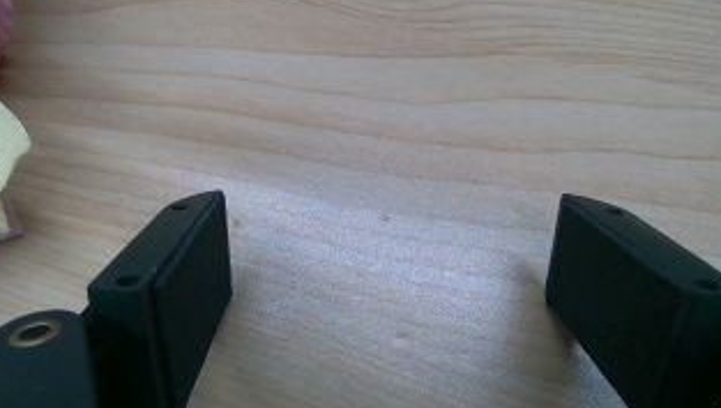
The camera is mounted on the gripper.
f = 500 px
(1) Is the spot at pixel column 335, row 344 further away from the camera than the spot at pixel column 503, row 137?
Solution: No.
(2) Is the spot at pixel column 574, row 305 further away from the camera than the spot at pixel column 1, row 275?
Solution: No.
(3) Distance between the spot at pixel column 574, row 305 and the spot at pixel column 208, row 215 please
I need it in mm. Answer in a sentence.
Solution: Between the spot at pixel column 574, row 305 and the spot at pixel column 208, row 215, the distance is 62 millimetres.
